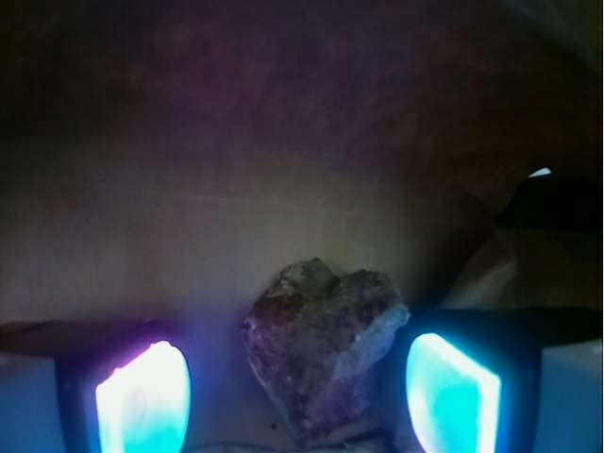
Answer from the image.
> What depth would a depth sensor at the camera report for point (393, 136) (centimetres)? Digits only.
7.7
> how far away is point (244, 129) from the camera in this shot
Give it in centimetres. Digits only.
7.1
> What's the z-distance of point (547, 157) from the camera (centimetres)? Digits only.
7.8
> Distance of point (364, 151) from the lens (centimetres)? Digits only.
7.9
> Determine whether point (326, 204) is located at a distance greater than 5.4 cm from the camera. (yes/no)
yes
